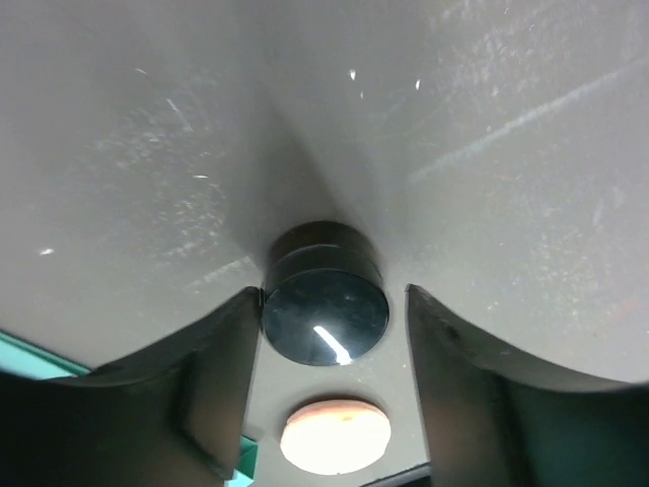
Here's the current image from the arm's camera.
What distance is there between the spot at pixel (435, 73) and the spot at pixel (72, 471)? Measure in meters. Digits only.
0.130
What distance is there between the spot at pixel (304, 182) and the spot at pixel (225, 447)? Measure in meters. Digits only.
0.086
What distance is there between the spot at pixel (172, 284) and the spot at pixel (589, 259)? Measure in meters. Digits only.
0.176
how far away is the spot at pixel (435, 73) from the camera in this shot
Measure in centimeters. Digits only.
12.4
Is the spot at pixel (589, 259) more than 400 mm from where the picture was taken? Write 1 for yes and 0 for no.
0
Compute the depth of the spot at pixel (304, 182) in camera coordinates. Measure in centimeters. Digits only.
14.1
